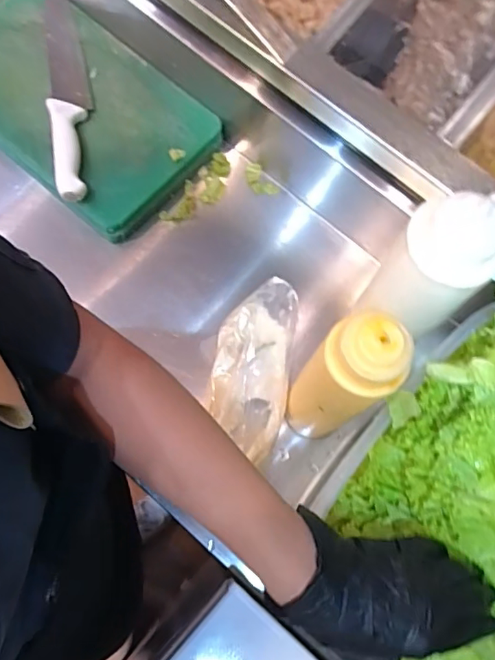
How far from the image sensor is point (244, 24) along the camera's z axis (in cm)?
57.4

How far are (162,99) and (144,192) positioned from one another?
0.130 m

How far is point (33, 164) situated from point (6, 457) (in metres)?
0.507

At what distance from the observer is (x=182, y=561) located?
3.881ft

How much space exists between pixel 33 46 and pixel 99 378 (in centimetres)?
54.9

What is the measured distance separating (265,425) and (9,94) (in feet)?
1.622

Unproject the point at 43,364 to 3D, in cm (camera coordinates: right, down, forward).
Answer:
(-12.4, 2.4, 31.0)

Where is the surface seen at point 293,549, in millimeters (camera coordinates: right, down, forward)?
(27, 140, 316)

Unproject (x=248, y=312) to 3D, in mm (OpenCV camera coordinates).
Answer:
(-2, -10, 553)

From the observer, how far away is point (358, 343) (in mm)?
399

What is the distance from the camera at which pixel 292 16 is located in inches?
27.17

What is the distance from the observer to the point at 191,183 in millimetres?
674

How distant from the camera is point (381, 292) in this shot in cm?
47.5

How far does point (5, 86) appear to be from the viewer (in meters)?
0.663

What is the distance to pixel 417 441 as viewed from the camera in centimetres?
42.4

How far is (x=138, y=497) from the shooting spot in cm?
117.5

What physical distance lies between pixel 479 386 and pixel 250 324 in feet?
0.754

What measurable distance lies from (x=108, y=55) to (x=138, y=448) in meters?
0.559
